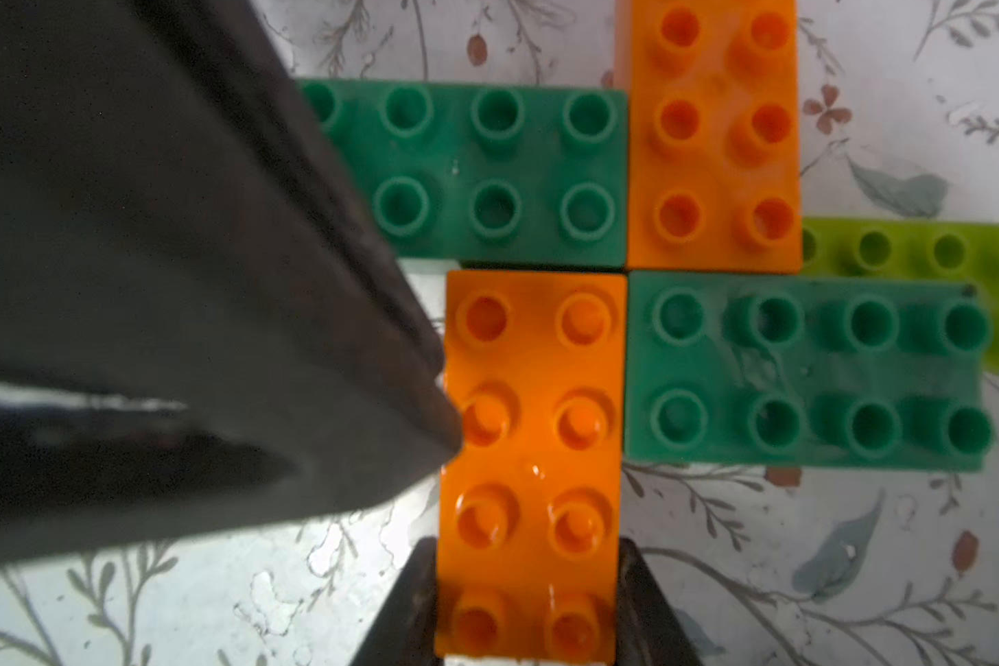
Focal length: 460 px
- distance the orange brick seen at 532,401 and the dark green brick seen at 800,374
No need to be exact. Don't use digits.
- Fifty millimetres
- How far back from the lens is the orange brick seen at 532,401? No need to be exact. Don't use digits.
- Eighty-six millimetres
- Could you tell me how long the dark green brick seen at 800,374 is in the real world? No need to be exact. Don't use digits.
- Sixty-six millimetres
